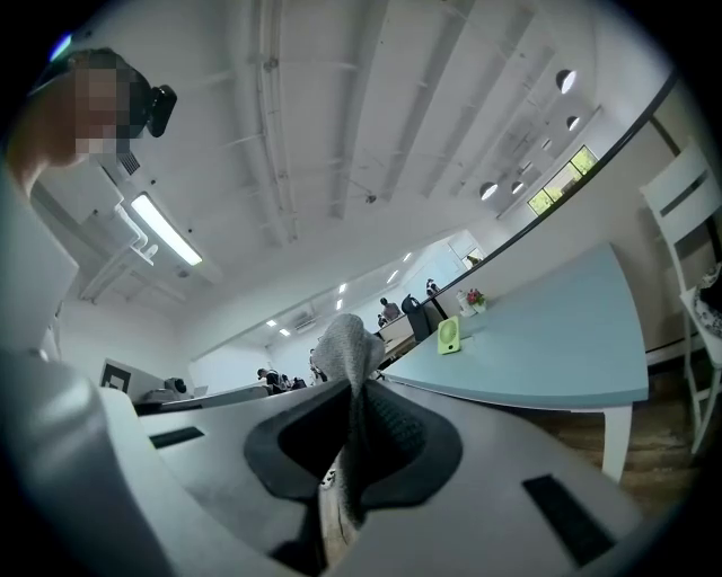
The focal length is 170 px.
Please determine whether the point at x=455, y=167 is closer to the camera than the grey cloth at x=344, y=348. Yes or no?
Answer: No
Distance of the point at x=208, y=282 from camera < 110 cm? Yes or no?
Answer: No
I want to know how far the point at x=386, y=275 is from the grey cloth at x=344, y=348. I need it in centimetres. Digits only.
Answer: 602.8
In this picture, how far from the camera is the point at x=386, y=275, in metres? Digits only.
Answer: 6.028
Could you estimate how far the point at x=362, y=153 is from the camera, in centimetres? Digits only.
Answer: 255.1
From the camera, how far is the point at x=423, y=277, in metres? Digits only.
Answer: 5.631
